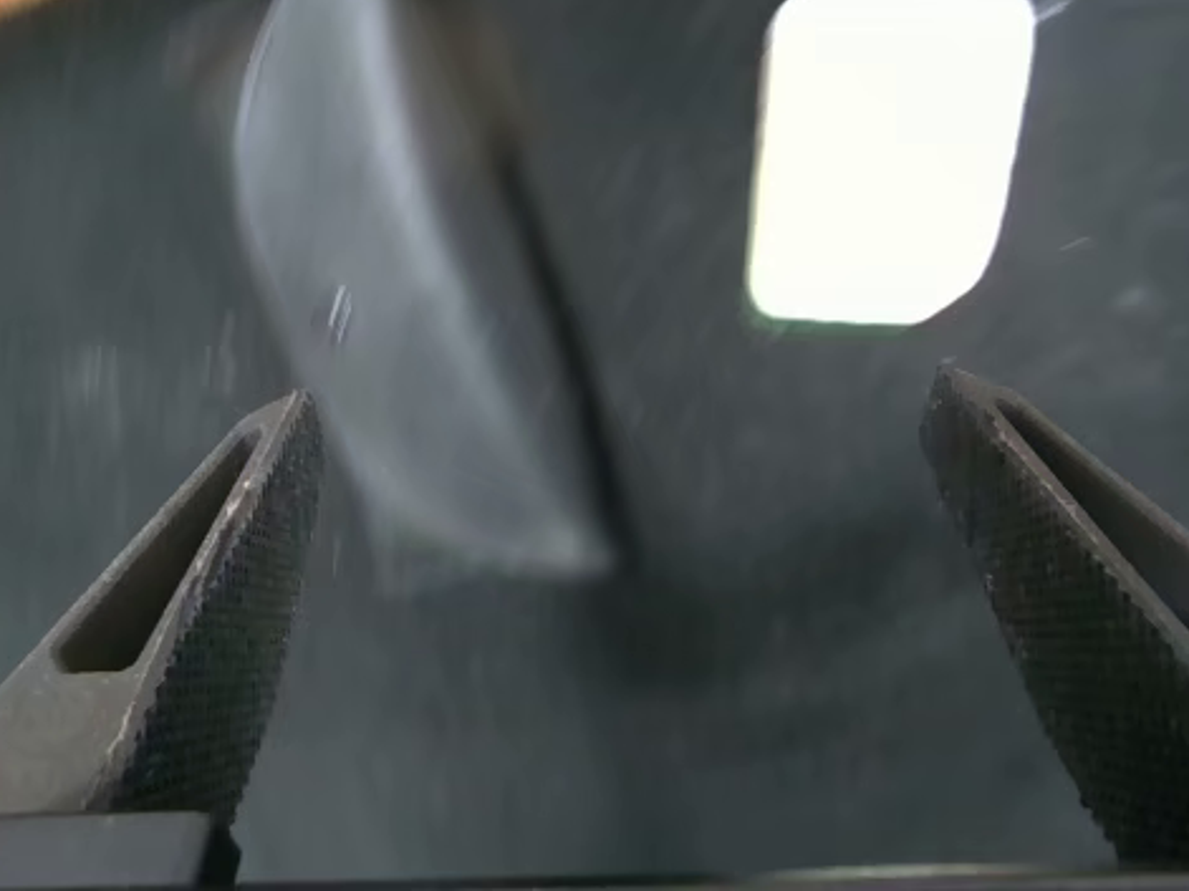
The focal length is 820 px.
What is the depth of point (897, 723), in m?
0.27
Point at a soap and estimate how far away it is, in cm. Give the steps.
Location: (892, 147)
Edge pixels: (754, 142), (1014, 161)
Span in the image = √((1014 − 754)² + (161 − 142)²) = 261 px
Actual span ≈ 7.6 cm
Distance = focal length × actual span / span in the image = 820 × 7.6 / 261 = 23.9 cm
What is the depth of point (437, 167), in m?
0.23
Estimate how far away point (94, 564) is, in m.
0.24
